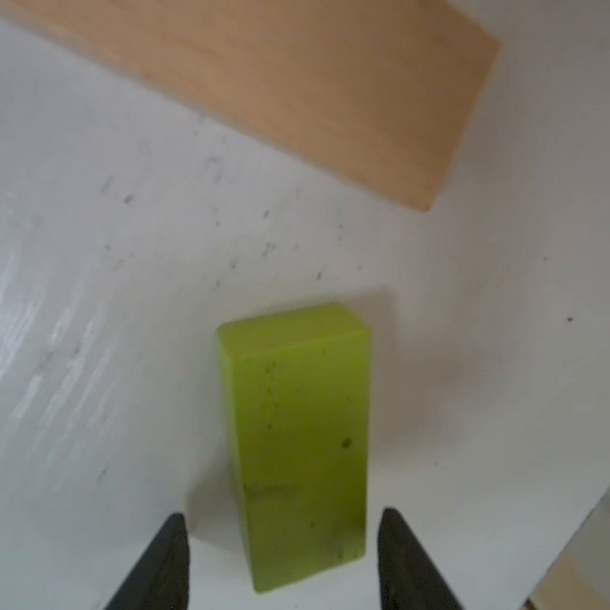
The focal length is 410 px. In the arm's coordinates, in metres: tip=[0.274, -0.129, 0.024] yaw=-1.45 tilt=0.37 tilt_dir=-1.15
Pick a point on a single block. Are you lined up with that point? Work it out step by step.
Single block: pixel (296, 442)
Going straight down, the gripper lands at: (272, 541)
Error right in the image ≈ 0.003 m
Error up in the image ≈ 0.028 m
Image right, in the arm's axes = (cos(yaw), sin(yaw)) = (cos(-1.45), sin(-1.45)) = (0.121, -0.993)
Image up, in the arm's axes = (-sin(yaw), cos(yaw)) = (0.993, 0.121)
Move = error right * image right + error up * image up = 0.003 * (0.121, -0.993) + 0.028 * (0.993, 0.121) = (0.028, 0.000) m
Goal = tip + move = (0.274, -0.129) + (0.028, 0.000) = (0.302, -0.129) m
Distance to move = sqrt(0.028^2 + 0.000^2) = 0.028 m
Lined up (within 0.02 m)? 0.028 >= 0.02, so no
